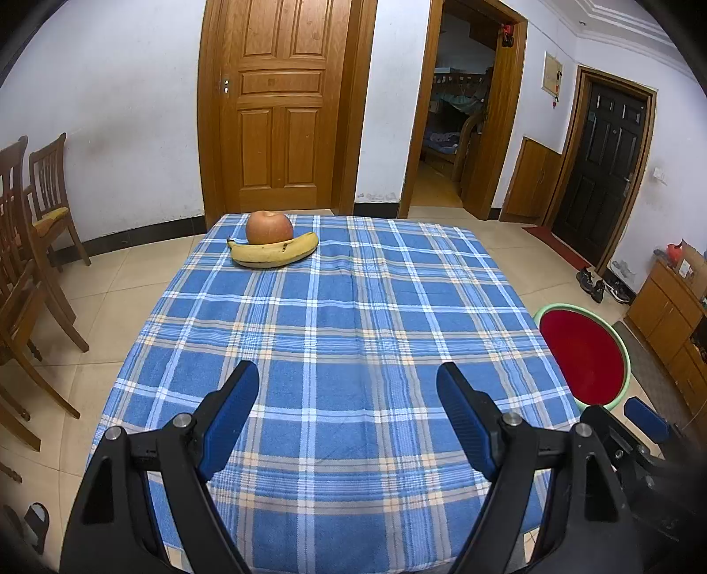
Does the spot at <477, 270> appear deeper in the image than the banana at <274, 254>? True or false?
True.
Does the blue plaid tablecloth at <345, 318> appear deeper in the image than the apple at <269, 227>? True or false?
False.
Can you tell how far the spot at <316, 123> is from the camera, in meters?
1.54 meters.
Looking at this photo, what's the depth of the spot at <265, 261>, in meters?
Approximately 0.37 meters.
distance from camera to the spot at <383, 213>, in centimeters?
About 190 centimeters from the camera.
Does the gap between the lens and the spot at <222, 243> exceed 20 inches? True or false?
False.
